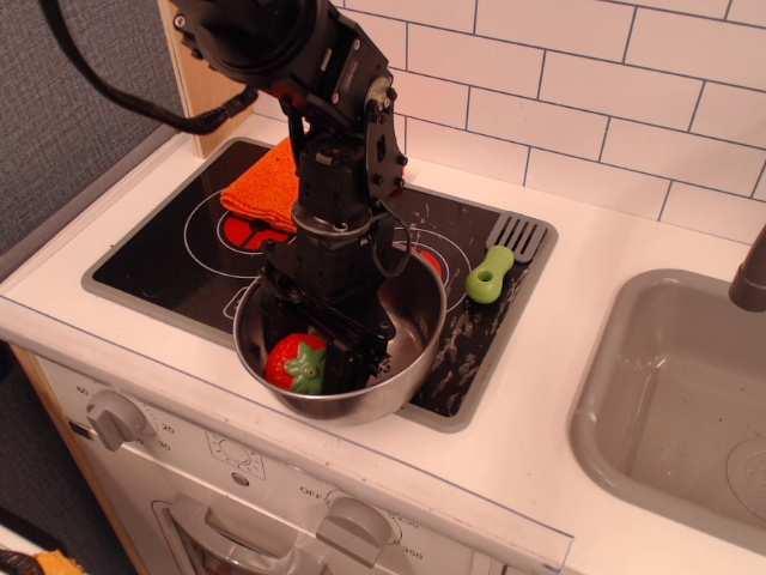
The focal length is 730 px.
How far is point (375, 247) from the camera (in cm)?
38.0
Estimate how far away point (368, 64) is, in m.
0.296
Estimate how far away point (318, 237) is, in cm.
34.8
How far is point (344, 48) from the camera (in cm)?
28.3
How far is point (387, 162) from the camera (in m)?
0.345
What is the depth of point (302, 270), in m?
0.378
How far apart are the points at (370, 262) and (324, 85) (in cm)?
12.0
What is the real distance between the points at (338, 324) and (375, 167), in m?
0.096
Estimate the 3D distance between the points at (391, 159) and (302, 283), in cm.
8.2
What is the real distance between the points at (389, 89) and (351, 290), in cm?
11.1
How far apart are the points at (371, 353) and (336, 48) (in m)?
0.156
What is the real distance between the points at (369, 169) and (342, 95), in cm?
4.8
